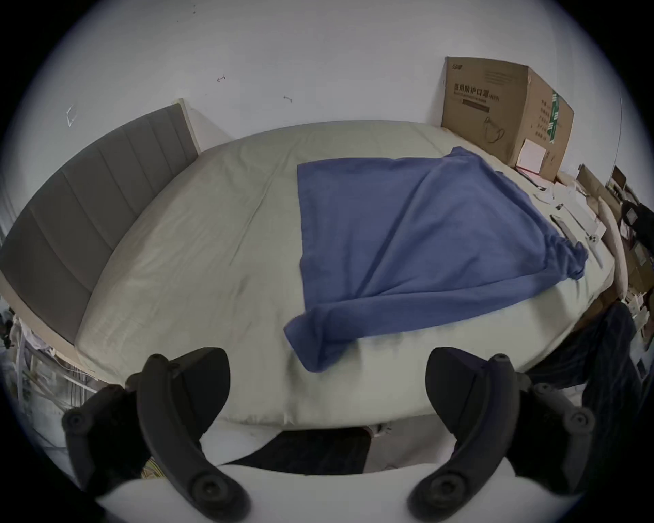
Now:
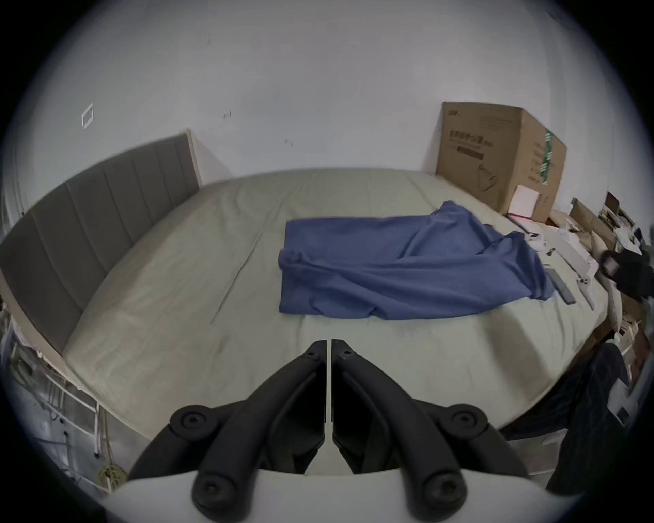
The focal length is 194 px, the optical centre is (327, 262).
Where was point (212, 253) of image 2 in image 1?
[222, 204]
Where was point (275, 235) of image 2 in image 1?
[286, 180]
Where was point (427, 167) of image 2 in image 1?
[433, 119]
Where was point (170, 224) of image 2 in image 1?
[174, 190]
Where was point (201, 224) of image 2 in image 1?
[206, 183]
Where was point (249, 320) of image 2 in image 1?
[270, 257]
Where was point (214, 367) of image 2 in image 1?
[236, 308]
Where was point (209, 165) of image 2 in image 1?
[206, 131]
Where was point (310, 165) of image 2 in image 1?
[311, 120]
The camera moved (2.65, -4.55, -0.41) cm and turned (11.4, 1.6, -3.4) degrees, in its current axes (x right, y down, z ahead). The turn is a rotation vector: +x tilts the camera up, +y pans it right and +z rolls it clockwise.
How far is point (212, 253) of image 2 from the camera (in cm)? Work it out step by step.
Match in image 1: (222, 204)
Lens distortion: too large to triangulate
Depth by eye ≈ 39.6 cm
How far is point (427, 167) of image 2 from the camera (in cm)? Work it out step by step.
Match in image 1: (433, 119)
Lens distortion: too large to triangulate
Depth by eye ≈ 106.1 cm
